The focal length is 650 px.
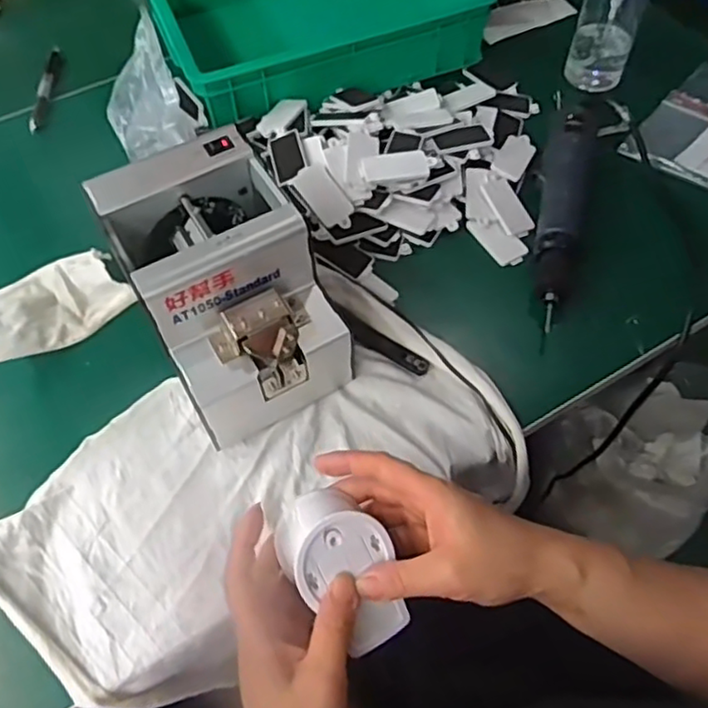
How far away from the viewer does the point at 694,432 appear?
2.927 ft

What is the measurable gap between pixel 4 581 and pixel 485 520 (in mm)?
335

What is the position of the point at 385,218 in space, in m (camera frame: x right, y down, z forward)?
(0.030, -0.128, 0.612)

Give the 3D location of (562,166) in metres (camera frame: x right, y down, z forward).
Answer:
(0.197, -0.177, 0.615)

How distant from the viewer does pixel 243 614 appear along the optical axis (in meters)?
0.378

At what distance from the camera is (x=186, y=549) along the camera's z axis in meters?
0.482

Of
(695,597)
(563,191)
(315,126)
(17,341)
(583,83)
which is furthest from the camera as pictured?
(583,83)

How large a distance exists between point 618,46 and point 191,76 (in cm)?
45.7

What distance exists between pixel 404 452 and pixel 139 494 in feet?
0.684

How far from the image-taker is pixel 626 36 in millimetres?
696

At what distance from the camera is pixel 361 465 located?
0.416 m

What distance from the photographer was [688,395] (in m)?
0.939

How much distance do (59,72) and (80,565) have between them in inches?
23.00

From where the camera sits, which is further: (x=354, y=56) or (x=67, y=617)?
(x=354, y=56)

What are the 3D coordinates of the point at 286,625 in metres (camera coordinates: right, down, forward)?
(-0.043, 0.173, 0.415)

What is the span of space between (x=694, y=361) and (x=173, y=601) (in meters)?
0.773

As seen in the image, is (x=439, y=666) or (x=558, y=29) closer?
(x=439, y=666)

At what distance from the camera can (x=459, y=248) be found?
0.620m

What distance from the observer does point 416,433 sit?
52.1 cm

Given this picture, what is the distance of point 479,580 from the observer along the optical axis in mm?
375

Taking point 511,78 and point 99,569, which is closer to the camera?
point 99,569

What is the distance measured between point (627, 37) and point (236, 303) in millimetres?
532

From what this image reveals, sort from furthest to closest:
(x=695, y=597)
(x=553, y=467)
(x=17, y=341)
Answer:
(x=553, y=467)
(x=17, y=341)
(x=695, y=597)
